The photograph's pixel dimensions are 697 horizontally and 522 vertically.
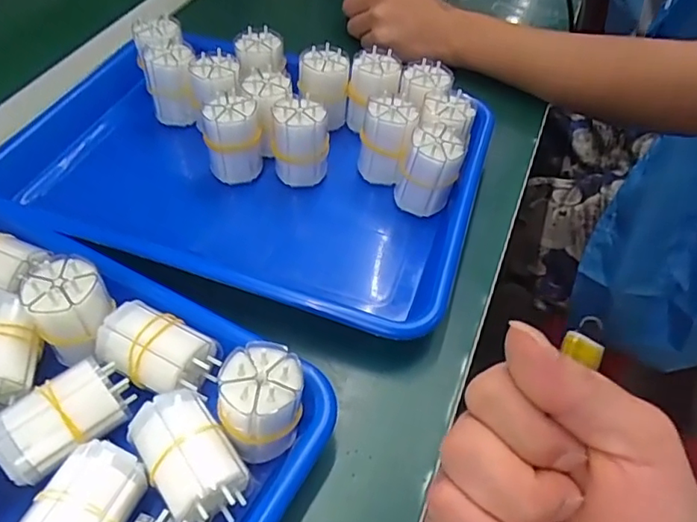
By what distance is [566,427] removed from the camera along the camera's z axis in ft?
0.653

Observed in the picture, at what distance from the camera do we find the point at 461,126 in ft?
1.298

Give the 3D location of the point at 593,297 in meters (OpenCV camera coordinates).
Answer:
(0.317, 0.047, 0.735)

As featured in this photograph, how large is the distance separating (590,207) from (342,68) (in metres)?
0.412

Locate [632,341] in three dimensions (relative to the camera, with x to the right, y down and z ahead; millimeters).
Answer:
(370, 105, 742)

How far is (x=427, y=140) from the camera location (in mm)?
378

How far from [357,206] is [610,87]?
0.823 feet

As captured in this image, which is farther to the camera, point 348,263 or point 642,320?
point 642,320

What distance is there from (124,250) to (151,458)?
137mm

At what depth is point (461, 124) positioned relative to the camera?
15.62 inches

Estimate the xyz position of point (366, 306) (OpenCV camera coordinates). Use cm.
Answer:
(1.1, 2.9, 36.5)

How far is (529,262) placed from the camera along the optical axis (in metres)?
0.758

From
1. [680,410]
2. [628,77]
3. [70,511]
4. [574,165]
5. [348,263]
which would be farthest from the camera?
[680,410]

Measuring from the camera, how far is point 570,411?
195mm

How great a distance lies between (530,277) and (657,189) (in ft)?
0.685

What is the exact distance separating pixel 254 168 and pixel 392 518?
0.264 m

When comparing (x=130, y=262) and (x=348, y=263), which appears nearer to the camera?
(x=130, y=262)

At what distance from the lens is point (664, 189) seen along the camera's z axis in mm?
616

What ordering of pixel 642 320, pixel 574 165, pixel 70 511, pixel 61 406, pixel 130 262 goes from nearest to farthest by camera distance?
pixel 70 511, pixel 61 406, pixel 130 262, pixel 642 320, pixel 574 165

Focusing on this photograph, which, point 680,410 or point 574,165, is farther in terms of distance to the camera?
point 680,410

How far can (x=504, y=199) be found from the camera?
1.693ft

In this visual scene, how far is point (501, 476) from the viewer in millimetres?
198

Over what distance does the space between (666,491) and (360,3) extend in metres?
0.489
